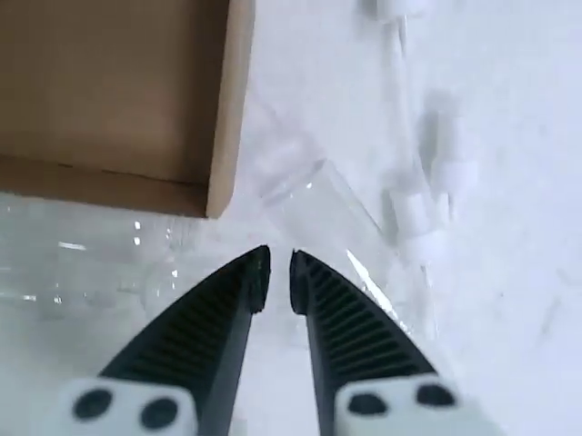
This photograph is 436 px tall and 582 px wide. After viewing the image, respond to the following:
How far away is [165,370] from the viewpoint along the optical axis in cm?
8.6

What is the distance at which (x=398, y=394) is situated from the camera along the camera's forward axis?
0.250 feet

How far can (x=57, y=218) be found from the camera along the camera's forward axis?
0.778 feet

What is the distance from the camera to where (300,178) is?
22.9 cm

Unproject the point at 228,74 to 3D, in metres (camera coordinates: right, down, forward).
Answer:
(-0.028, -0.057, 0.164)

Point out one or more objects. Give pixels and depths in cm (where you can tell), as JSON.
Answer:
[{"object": "cardboard box", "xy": [227, 109], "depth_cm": 16.9}, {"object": "white spray tops", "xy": [428, 210], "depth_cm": 22.9}, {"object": "clear bottles", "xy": [319, 199]}]

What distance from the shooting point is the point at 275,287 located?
24.6cm

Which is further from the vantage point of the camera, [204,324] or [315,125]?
[315,125]

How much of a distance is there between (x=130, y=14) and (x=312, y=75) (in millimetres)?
95

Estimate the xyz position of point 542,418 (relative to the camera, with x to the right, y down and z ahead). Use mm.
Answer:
(162, 134, 273)

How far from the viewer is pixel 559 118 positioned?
0.220 meters

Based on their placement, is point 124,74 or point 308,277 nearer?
point 308,277

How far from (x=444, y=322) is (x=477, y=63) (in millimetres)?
149

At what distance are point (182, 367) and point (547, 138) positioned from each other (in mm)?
222

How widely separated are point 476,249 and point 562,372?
107 mm

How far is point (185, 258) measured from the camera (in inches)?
9.47

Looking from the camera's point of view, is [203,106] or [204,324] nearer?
[204,324]

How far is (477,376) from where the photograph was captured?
0.262 meters
